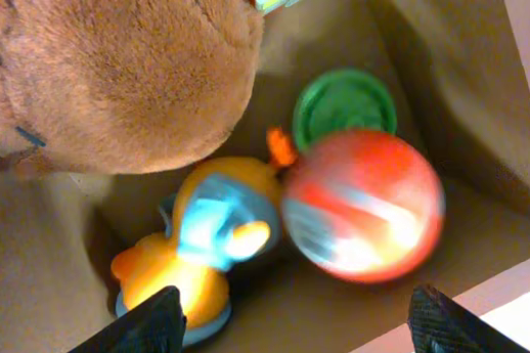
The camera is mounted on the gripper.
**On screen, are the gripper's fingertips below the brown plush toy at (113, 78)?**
yes

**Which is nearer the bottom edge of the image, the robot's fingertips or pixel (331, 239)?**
the robot's fingertips

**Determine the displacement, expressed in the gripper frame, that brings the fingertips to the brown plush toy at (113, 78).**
5.0 cm to the left; 5.9 cm up; 2.3 cm forward

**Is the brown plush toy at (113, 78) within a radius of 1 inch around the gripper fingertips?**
no

